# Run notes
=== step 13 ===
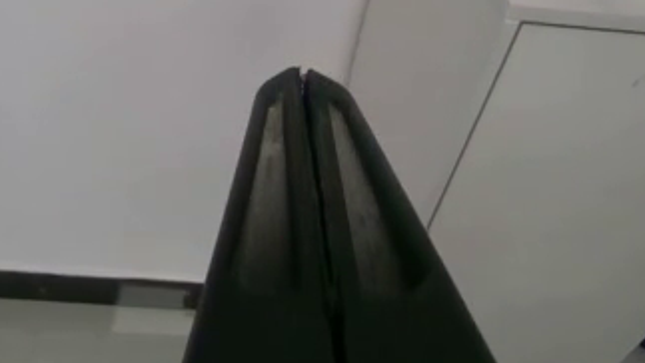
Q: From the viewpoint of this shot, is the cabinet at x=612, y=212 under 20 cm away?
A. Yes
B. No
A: B.
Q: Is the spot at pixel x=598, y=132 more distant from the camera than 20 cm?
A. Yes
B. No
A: A.
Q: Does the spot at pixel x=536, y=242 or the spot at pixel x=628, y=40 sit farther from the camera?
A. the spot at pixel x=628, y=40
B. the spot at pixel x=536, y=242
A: B.
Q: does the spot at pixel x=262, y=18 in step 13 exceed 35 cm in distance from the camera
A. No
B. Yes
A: B.
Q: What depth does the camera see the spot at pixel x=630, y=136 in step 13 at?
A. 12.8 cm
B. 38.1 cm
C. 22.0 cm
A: B.
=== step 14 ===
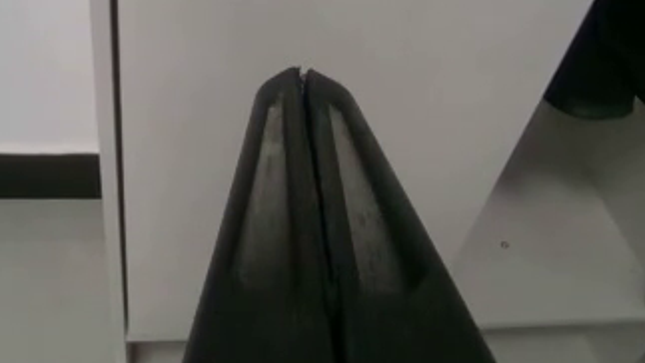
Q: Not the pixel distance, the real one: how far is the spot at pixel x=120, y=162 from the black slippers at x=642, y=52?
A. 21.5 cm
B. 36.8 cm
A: B.
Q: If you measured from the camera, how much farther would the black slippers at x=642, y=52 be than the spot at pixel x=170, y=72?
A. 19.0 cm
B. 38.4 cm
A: A.
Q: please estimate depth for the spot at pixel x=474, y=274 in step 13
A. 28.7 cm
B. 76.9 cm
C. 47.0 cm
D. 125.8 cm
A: C.
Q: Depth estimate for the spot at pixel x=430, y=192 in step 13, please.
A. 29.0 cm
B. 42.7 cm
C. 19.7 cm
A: B.
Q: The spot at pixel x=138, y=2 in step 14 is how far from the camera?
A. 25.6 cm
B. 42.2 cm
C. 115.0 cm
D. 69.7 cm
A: A.
